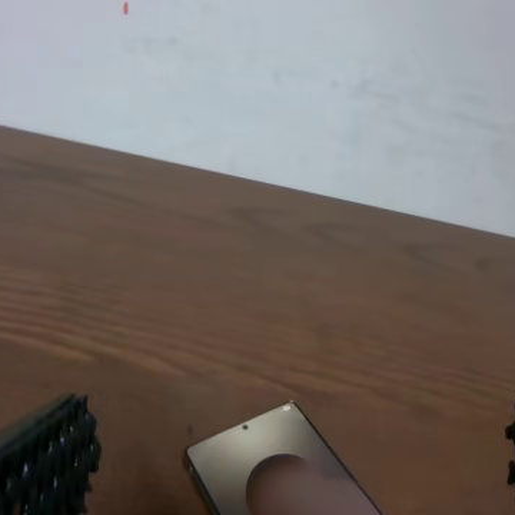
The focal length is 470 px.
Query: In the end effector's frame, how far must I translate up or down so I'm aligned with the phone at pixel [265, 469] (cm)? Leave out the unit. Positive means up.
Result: -14.7
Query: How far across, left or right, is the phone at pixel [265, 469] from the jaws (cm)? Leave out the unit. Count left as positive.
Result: +2.8
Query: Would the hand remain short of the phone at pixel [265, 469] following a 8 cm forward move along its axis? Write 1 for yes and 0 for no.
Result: 1
